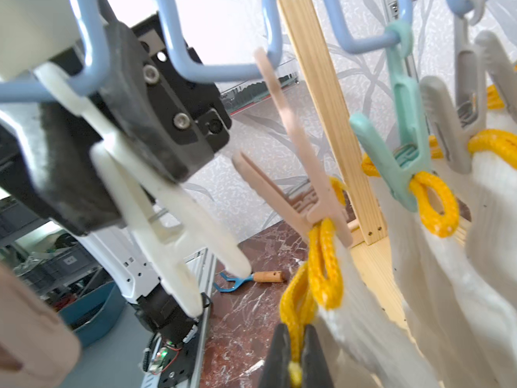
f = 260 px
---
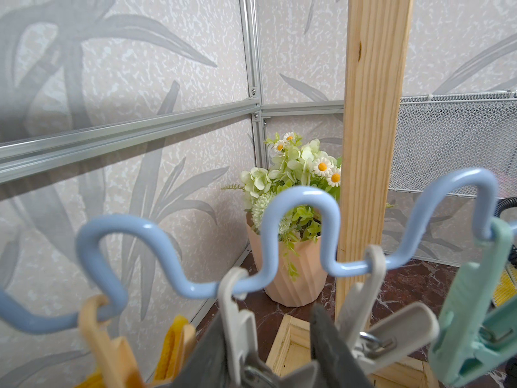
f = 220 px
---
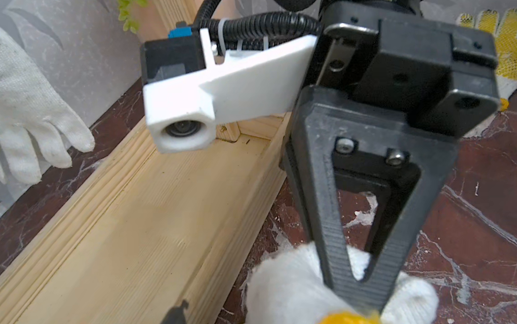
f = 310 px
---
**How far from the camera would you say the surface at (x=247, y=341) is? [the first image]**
50.5 centimeters

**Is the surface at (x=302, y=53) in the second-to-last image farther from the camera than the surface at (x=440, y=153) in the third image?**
yes

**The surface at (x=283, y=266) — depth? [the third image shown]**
11.4 centimeters

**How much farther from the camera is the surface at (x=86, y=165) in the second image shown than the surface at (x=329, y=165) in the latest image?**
17.6 centimeters

